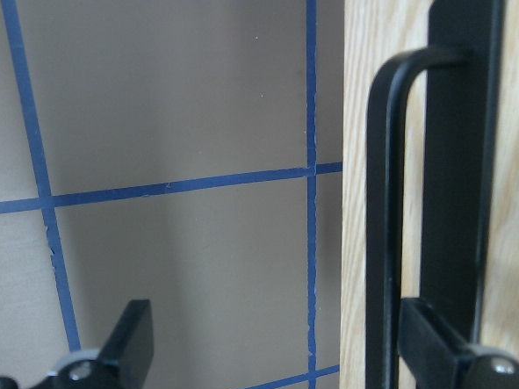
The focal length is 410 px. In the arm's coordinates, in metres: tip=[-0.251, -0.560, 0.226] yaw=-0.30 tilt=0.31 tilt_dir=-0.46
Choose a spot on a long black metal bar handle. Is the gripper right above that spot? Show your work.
Long black metal bar handle: at (394, 78)
Where the gripper would land: (188, 194)
Error right in the image ~ 0.029 m
Error up in the image ~ 0.084 m
Image right, in the arm's axes = (cos(yaw), sin(yaw)) = (cos(-0.30), sin(-0.30)) = (0.955, -0.296)
Image up, in the arm's axes = (-sin(yaw), cos(yaw)) = (0.296, 0.955)
Move = error right * image right + error up * image up = 0.029 * (0.955, -0.296) + 0.084 * (0.296, 0.955) = (0.053, 0.072) m
New position = tip + move = (-0.251, -0.560) + (0.053, 0.072) = (-0.198, -0.488) m
Distance to move = sqrt(0.053**2 + 0.072**2) = 0.089 m
Lined up (within 0.02 m)? 0.089 >= 0.02, so no
